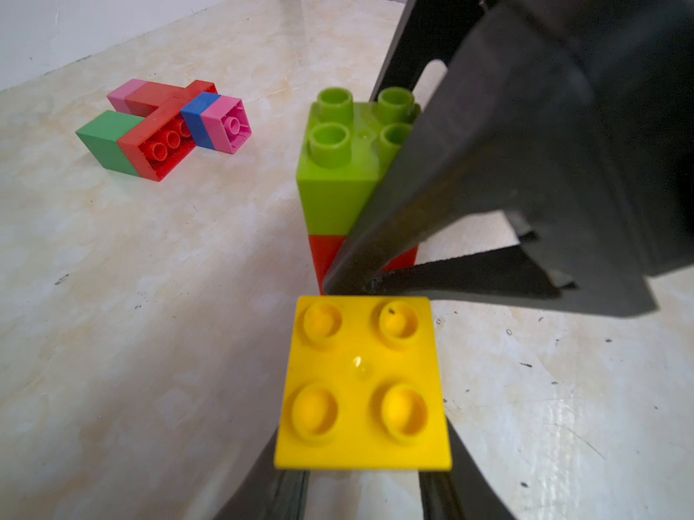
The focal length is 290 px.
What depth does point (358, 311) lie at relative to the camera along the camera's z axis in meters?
0.069

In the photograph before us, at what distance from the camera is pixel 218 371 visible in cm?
15.7

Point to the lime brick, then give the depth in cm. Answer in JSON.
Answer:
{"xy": [342, 165], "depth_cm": 6.6}

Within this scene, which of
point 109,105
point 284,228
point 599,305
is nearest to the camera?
point 599,305

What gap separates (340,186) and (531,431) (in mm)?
147

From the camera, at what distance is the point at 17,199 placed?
0.757 ft

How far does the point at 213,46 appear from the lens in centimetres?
38.3

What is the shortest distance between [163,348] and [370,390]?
0.485 ft

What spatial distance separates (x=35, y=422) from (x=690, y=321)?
0.352m

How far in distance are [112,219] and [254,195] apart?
101mm

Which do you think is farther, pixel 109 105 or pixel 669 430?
pixel 109 105

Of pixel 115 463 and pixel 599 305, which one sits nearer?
pixel 599 305

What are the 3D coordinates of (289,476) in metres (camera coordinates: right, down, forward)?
(-0.012, 0.042, 0.063)

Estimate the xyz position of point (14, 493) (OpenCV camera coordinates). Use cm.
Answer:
(-14.0, 9.2, 13.3)

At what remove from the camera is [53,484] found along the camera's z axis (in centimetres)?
13.4

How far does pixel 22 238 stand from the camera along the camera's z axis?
209mm

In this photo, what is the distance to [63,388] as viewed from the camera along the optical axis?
0.155 m

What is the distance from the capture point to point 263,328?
0.169 metres

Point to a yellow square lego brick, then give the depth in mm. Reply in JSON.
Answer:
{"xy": [361, 381], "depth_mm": 63}
